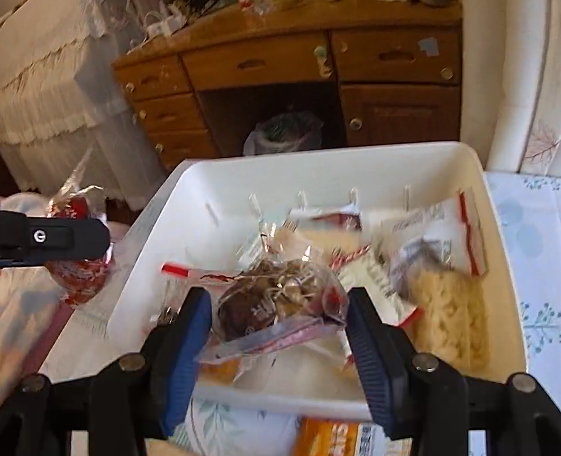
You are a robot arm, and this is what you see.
I'd like the distance from the camera to the white bin at x=501, y=268. No need to be exact. (Use 'skip' if it's out of view.)
22 cm
Point to an orange packet. (Use 'skip' if it's out of view.)
x=339, y=444
For this image, determine the depth of pixel x=171, y=406. No need to be exact.
7 cm
